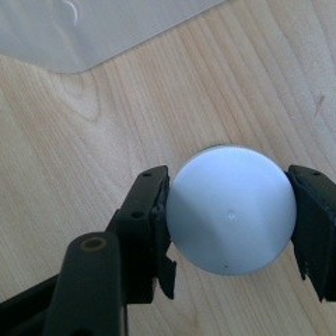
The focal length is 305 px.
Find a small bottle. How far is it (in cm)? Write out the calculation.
Pixel: (231, 209)
Endpoints: (231, 146), (231, 275)
Span in the image = 275 - 146 = 129 px
Actual span: about 3.9 cm
Depth = focal length * actual span / span in the image = 305 * 3.9 / 129 = 9.2 cm
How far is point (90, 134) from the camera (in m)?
0.149
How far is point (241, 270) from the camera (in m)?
0.091
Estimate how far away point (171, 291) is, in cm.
8.5
